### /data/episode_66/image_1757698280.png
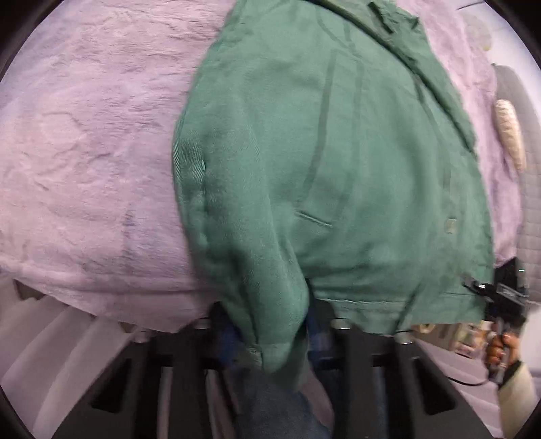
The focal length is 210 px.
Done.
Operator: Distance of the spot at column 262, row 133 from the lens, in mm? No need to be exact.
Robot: approximately 83 mm
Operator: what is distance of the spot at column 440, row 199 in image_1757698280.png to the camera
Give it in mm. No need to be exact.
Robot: approximately 121 mm
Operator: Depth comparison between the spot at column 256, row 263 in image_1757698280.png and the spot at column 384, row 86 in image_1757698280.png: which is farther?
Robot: the spot at column 384, row 86 in image_1757698280.png
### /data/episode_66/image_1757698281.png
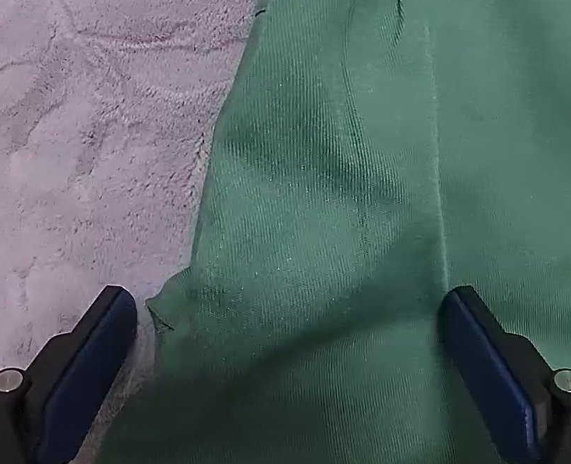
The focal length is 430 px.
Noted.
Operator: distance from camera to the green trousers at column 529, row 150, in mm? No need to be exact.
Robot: approximately 108 mm
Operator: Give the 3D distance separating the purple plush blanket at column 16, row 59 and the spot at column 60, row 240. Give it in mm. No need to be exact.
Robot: approximately 67 mm
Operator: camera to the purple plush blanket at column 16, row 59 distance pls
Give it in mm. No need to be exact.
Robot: approximately 121 mm
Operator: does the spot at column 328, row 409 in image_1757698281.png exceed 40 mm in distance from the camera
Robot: yep
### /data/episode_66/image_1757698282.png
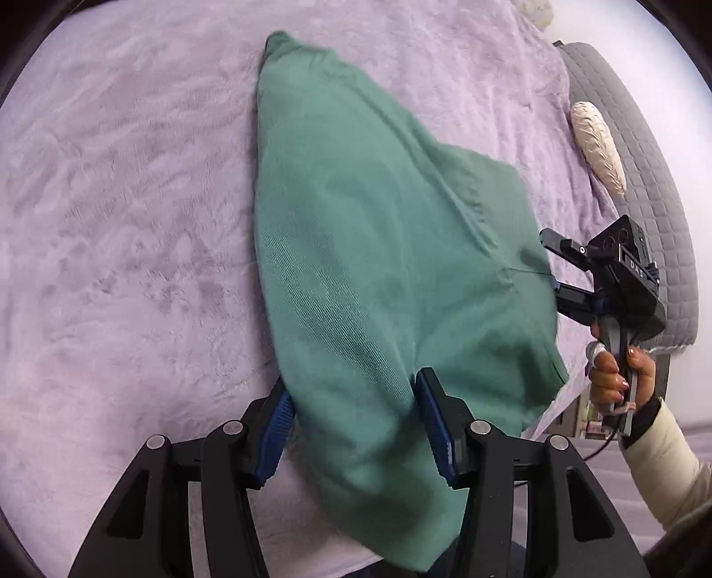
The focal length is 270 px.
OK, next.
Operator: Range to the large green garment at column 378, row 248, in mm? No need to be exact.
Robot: approximately 130 mm
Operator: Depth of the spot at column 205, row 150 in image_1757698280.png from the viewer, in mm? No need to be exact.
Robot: approximately 74 mm
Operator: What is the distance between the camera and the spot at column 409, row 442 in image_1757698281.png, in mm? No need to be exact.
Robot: approximately 99 mm
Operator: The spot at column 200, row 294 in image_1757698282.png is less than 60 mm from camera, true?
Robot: nope
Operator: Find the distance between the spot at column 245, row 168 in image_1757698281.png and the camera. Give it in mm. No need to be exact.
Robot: approximately 100 mm
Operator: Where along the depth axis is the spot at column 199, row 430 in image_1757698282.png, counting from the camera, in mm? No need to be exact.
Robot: approximately 106 mm
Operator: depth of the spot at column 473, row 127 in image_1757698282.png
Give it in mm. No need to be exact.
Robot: approximately 285 mm
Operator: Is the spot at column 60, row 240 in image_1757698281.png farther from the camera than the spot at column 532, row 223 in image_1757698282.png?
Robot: nope
